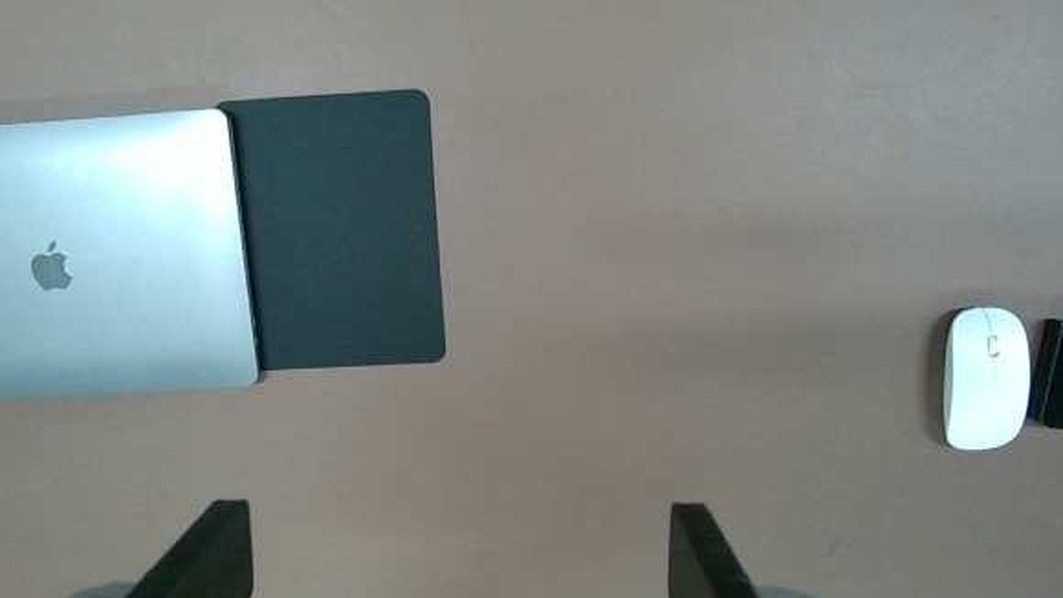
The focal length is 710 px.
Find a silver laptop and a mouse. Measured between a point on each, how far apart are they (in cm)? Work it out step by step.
Silver laptop: pixel (81, 263), depth ≈ 53.7 cm
Mouse: pixel (988, 369), depth ≈ 52.6 cm
Difference in the image plane ≈ 68.8 cm
Depth difference = 53.7 − 52.6 = 1.1 cm
Straight-line distance = √(difference in the image plane² + depth difference²) = √(68.8² + 1.1²) = 68.8 cm
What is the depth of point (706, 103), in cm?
52.6
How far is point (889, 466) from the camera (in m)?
0.57
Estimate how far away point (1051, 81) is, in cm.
52.1
